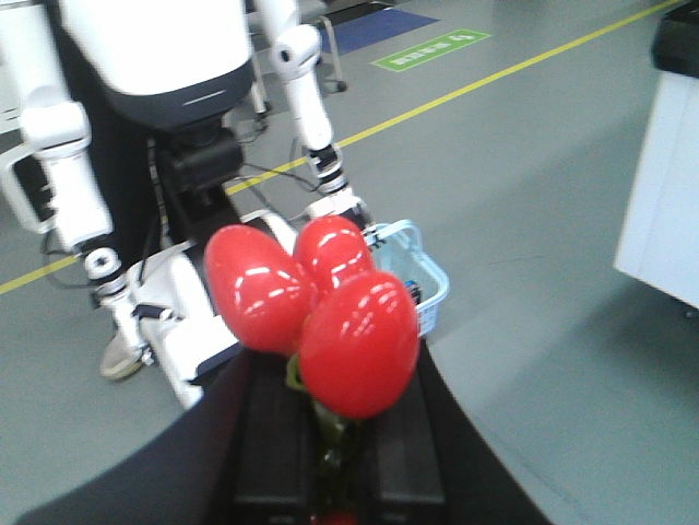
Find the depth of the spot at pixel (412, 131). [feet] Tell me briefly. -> Around 8.6 feet.
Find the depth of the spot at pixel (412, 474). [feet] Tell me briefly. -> Around 0.3 feet.
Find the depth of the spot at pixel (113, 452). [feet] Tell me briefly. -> Around 4.5 feet.
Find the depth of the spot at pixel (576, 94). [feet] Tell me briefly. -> Around 8.7 feet.
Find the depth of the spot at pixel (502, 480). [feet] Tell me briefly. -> Around 0.3 feet.
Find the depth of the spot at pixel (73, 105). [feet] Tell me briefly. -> Around 3.1 feet.
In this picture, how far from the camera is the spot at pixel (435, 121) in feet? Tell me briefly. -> 8.7 feet from the camera.
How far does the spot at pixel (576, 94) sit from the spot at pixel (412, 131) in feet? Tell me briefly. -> roughly 2.7 feet
